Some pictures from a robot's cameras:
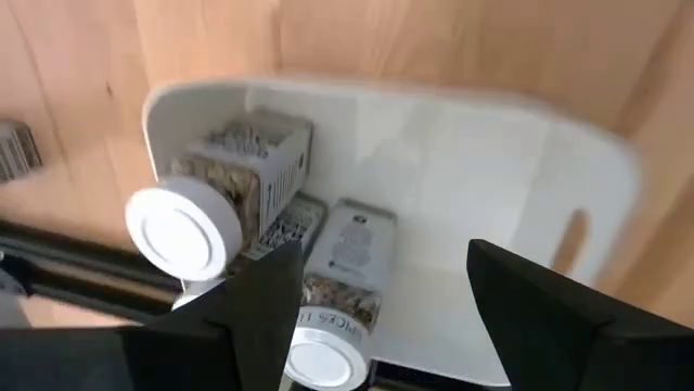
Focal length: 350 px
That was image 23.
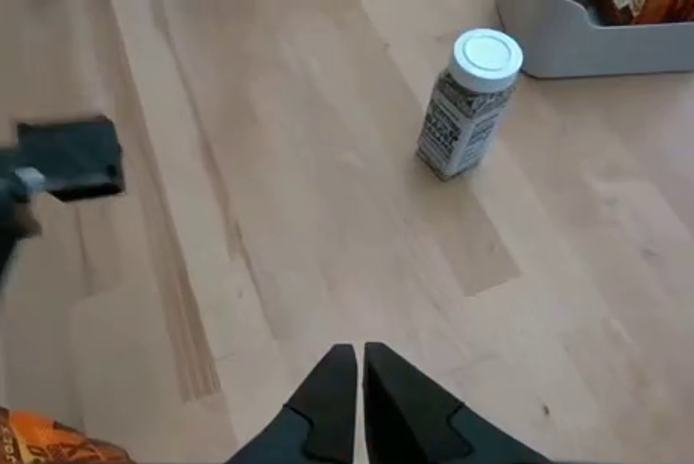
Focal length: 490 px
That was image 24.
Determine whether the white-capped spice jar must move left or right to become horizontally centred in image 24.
left

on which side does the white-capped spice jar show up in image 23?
left

